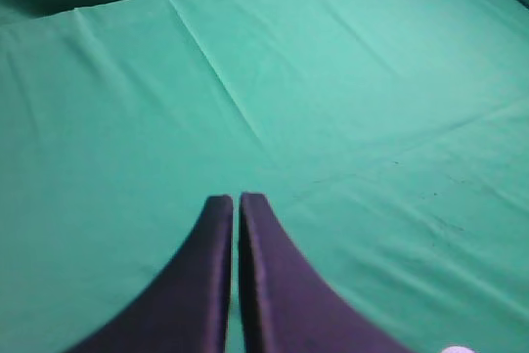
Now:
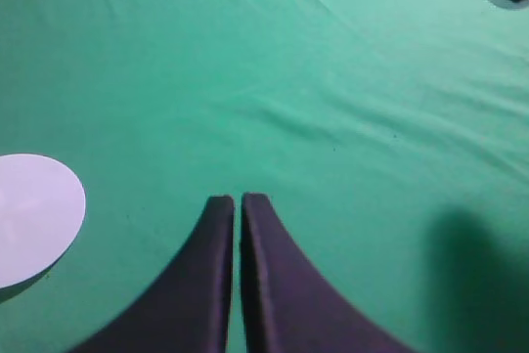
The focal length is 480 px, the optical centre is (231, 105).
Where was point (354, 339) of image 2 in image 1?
on the gripper
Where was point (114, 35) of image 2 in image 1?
[35, 158]
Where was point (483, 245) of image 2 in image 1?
out of view
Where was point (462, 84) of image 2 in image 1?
[373, 251]
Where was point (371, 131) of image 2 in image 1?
hidden
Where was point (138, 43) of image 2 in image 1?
[62, 172]
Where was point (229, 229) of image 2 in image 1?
on the gripper
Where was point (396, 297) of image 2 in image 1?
out of view
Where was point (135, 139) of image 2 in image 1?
[58, 313]
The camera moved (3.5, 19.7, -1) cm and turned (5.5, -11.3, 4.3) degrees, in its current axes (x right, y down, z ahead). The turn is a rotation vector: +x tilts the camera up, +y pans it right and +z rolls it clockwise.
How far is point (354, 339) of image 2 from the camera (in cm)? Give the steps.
In image 1: it moves with the camera, so can't triangulate
Depth by eye ≈ 6.3 cm
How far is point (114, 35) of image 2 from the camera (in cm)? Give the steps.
In image 1: (35, 158)
Lens distortion: small
Without the rotation = (35, 158) rotated by (-5.5, 11.3, -4.3) degrees = (142, 212)
Disparity in y = 212 - 35 = 177 px
Pixels from centre = 212 - 105 = 107 px
Depth = (focal length * move down - pixels from centre * move ahead) / disparity = (480 * 19.7 - 107 * (-1)) / 177 = (9456 - (-107)) / 177 = 9563 / 177 = 54.0 cm
